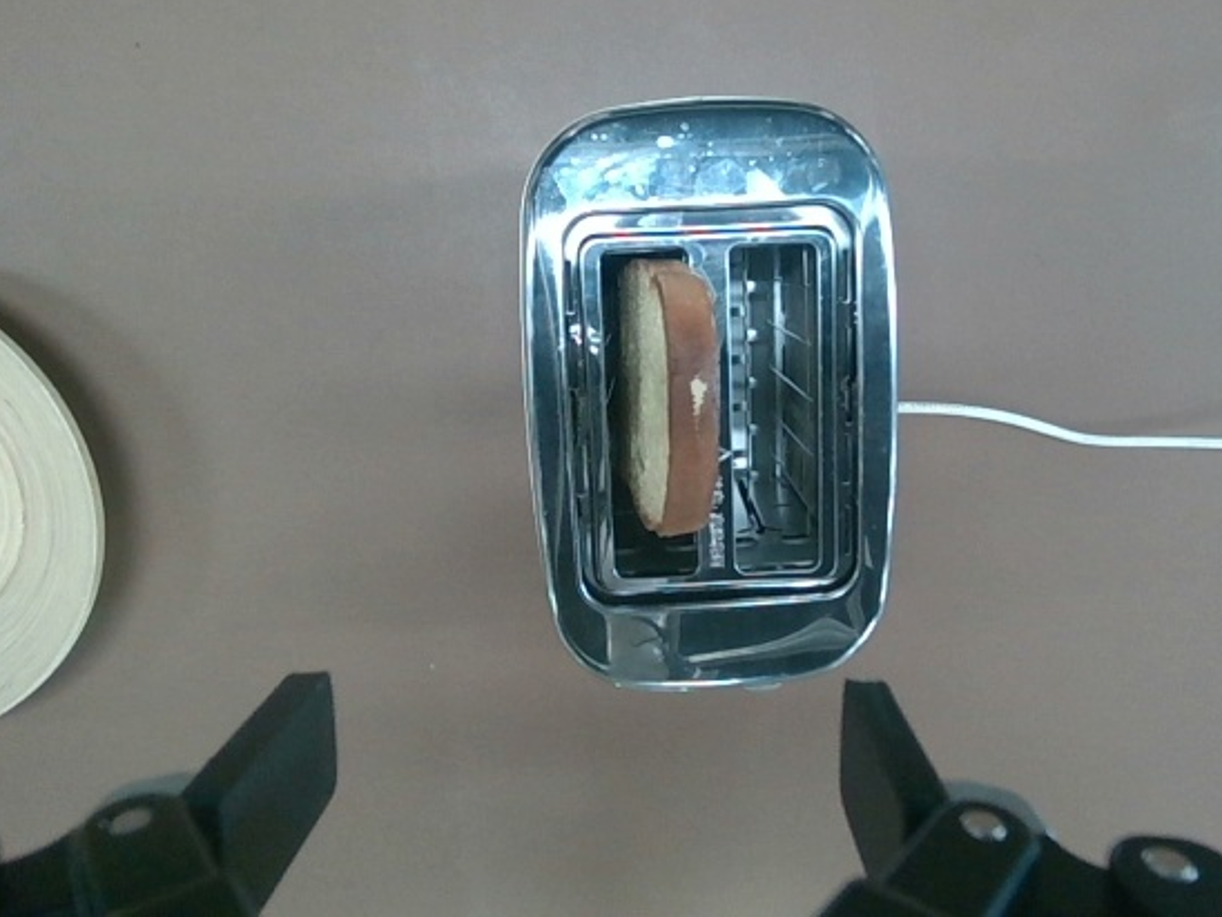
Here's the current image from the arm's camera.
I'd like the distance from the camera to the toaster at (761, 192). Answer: 0.34 meters.
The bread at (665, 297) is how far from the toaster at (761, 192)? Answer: The distance is about 0.07 meters.
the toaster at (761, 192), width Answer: I'd put it at 0.15 meters.
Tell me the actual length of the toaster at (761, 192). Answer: I'd put the toaster at (761, 192) at 0.25 meters.
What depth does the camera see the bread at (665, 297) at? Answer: Somewhere near 0.31 meters.
